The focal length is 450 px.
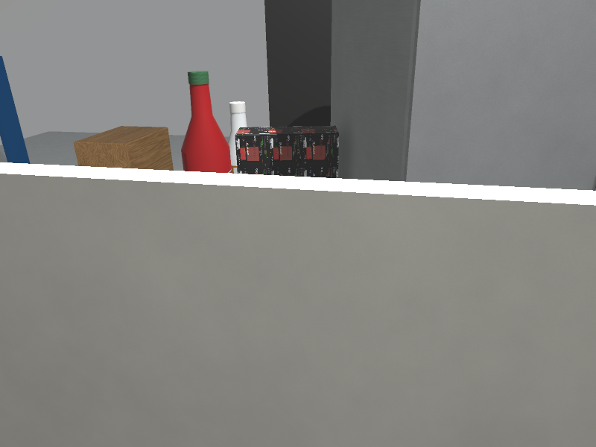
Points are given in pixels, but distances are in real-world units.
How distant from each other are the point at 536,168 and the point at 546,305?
33.5 cm

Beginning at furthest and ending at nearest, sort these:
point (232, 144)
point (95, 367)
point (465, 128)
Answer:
point (232, 144), point (465, 128), point (95, 367)

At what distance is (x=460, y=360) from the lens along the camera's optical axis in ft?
0.752

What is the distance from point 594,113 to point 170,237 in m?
0.469

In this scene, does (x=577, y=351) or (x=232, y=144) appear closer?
(x=577, y=351)

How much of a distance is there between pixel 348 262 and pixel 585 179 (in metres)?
0.420

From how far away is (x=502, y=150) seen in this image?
478 millimetres

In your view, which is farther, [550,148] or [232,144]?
[232,144]

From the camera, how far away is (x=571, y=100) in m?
0.466

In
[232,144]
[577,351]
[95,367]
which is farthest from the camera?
[232,144]

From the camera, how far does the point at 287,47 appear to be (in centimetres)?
118.2

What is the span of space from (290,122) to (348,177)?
57.7cm

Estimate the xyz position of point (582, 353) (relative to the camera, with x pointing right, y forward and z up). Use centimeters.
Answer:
(13.6, 21.3, -6.2)

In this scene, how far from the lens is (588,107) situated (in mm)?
472

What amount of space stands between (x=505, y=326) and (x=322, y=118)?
107.6cm

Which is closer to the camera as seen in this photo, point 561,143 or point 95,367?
point 95,367

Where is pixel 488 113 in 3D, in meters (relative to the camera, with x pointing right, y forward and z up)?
(0.197, 0.460, 0.114)

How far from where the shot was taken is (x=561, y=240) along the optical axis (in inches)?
7.65

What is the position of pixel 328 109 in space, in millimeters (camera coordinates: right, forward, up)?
(85, 1223, 312)

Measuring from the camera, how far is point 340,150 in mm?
774

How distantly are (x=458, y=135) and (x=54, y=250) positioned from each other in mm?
387

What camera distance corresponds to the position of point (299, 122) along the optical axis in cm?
125.4

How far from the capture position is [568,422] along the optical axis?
230 millimetres
